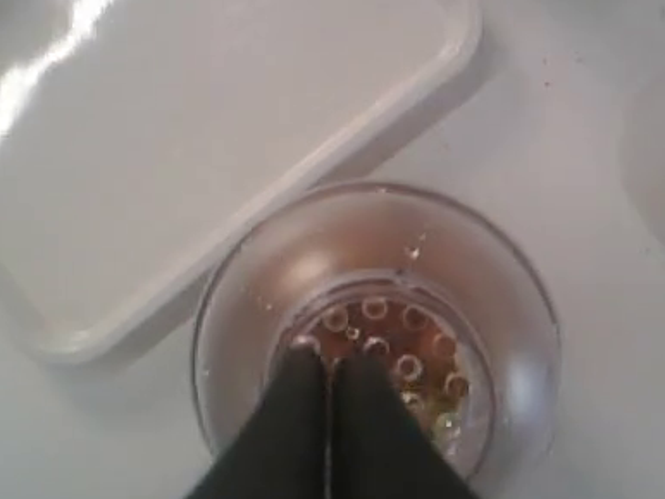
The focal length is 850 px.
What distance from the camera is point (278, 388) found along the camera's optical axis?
0.341ft

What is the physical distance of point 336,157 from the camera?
353 mm

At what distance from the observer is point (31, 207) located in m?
0.360

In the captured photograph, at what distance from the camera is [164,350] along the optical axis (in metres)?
0.356

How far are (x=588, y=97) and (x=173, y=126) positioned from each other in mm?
175

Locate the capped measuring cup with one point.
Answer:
(459, 301)

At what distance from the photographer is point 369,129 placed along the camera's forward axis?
1.161ft

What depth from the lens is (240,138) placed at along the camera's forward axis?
35.8 centimetres

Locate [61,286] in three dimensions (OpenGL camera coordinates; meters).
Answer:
(-0.114, -0.016, -0.358)

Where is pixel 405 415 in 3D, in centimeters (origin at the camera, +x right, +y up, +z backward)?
(0.8, -1.9, -9.9)

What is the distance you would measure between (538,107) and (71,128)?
0.651 feet

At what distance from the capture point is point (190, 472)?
1.159ft

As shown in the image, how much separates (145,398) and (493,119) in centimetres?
18.6

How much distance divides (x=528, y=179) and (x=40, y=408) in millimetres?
224

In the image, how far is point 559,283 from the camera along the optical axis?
35.2 centimetres

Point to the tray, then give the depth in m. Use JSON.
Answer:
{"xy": [167, 76], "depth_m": 0.361}
